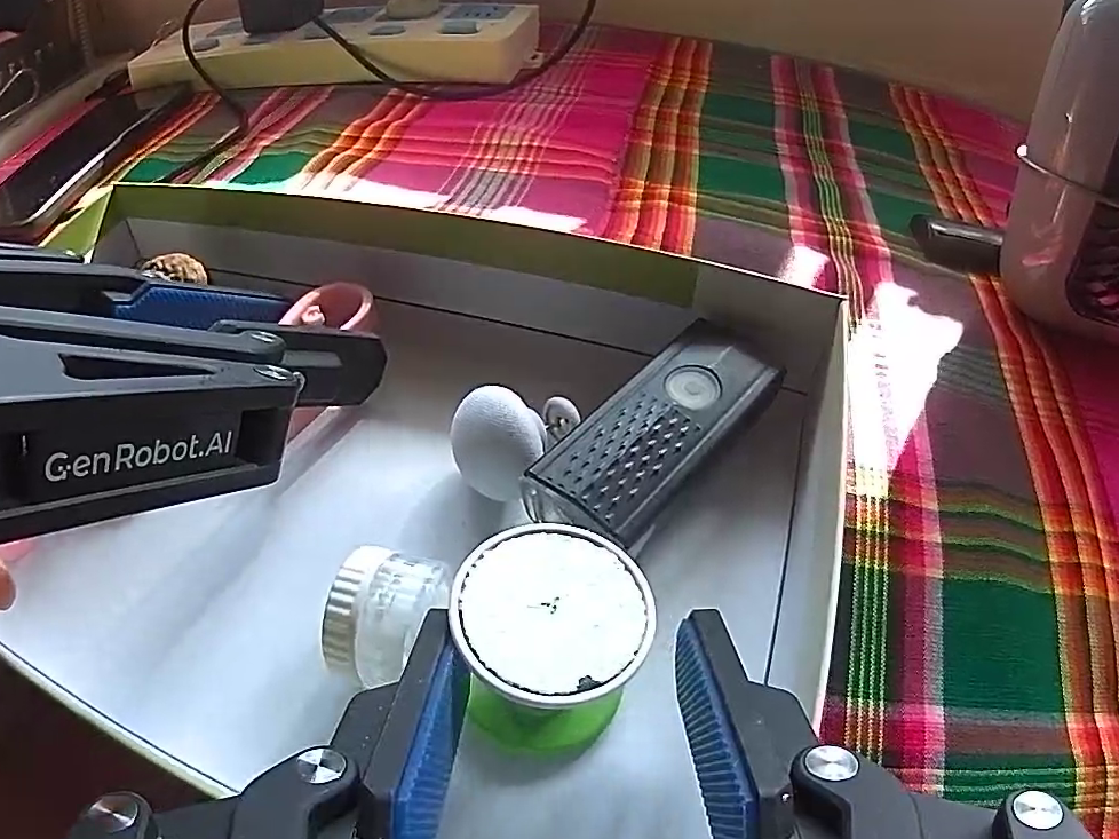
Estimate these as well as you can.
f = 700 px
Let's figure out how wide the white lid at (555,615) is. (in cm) 3.4 cm
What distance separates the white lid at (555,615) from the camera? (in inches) 4.4 in
